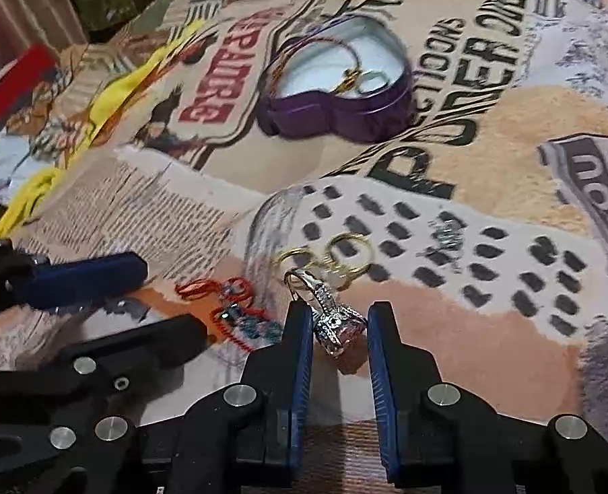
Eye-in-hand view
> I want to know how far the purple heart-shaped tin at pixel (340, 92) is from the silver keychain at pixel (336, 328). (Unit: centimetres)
16.5cm
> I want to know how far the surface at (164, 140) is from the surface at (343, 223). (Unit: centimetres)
17.1cm
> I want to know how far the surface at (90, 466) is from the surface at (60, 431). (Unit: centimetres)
2.4cm
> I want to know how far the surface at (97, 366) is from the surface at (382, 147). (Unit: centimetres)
16.7cm
